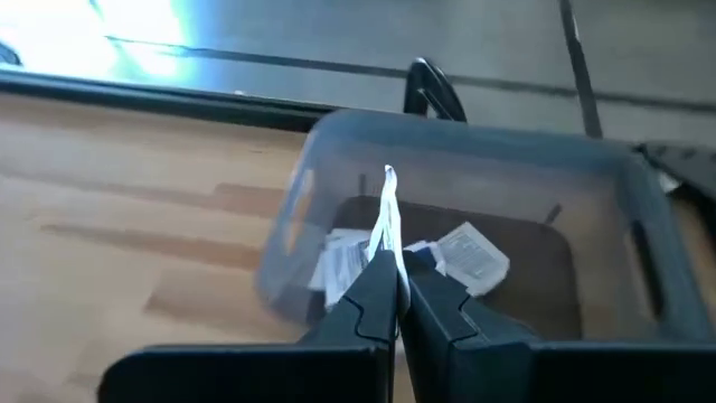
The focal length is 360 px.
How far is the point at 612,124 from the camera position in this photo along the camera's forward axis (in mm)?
1617

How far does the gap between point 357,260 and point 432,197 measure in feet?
0.27

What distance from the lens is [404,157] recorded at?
263 mm

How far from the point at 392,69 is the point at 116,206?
5.596 feet

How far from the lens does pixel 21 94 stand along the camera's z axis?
37.3 cm

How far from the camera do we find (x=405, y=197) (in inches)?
11.45

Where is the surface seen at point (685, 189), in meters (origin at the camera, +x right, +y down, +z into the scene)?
(0.261, -0.010, 0.293)

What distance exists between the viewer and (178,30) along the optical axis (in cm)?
202.6

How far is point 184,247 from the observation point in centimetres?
27.0

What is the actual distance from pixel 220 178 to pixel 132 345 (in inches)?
5.51

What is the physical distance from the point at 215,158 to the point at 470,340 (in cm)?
31.0

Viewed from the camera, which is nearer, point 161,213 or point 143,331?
point 143,331

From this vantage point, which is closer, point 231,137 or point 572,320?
point 572,320

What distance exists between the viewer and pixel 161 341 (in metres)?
0.23

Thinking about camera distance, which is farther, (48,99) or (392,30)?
(392,30)

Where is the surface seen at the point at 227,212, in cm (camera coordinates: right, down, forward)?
(-10.9, 0.8, 29.0)

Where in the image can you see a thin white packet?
[385, 218]

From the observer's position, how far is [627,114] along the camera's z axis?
5.447ft
